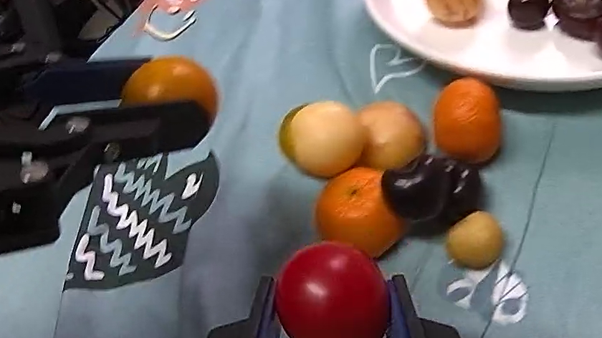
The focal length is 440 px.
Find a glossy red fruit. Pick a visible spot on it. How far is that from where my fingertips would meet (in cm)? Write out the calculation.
Where the fingertips would meet: pixel (339, 300), depth ≈ 12.9 cm
Glossy red fruit: pixel (332, 302), depth ≈ 10.1 cm
Forward = object depth - fingertip depth = 10.1 - 12.9 = -2.8 cm
Right of the fingertips ≈ -0.2 cm
Down from the fingertips ≈ -0.7 cm
Straight-line distance = √(forward² + right² + down²) = √((-2.8)² + (-0.2)² + (-0.7)²) = 2.9 cm
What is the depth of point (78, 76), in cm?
14.9
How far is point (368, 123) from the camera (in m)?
0.239
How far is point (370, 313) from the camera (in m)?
0.104
